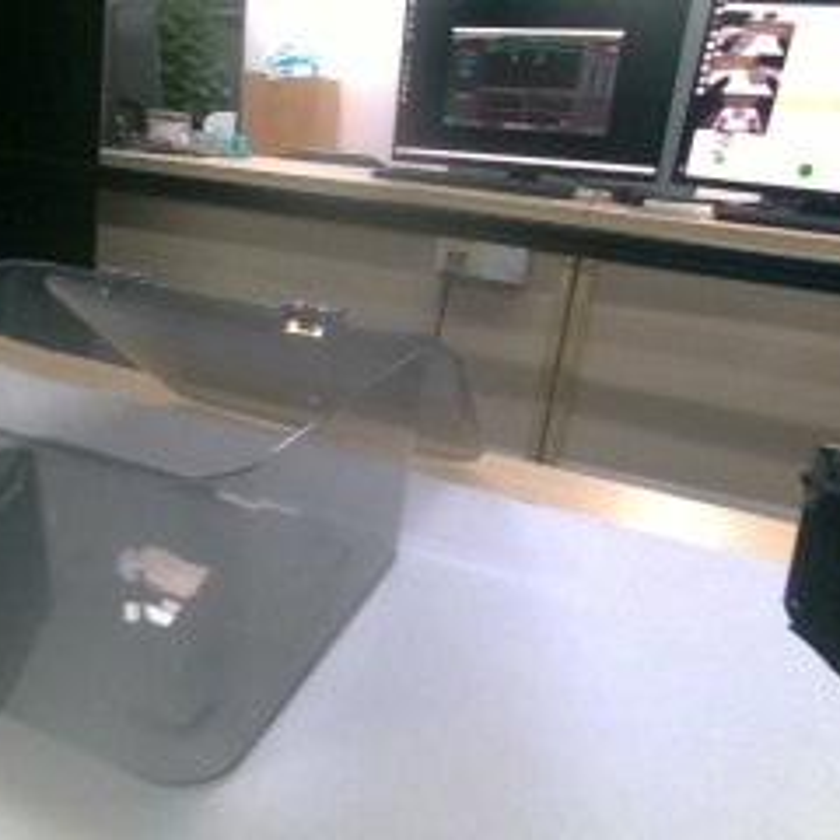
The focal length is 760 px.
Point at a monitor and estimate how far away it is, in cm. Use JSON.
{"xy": [537, 82], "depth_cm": 164.7}
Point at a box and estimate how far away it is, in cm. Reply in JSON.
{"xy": [218, 418], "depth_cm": 38.3}
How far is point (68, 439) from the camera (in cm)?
42.9
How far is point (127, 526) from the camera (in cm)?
19.8
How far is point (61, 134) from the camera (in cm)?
131.6
